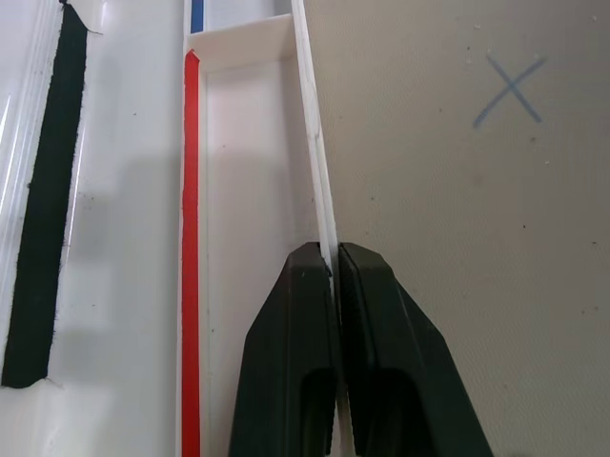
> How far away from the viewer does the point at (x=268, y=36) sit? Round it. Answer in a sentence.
The point at (x=268, y=36) is at a depth of 13 centimetres.
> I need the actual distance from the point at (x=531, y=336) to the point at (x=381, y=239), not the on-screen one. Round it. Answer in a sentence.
A straight line from the point at (x=531, y=336) to the point at (x=381, y=239) would be 4 centimetres long.
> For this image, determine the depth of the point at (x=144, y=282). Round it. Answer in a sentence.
From the lens, the point at (x=144, y=282) is about 11 centimetres away.
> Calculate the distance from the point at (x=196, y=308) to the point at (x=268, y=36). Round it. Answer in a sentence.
In the real scene, the point at (x=196, y=308) and the point at (x=268, y=36) are separated by 9 centimetres, point to point.
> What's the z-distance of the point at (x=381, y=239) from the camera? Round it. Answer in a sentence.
From the viewpoint of this photo, the point at (x=381, y=239) is 10 centimetres away.
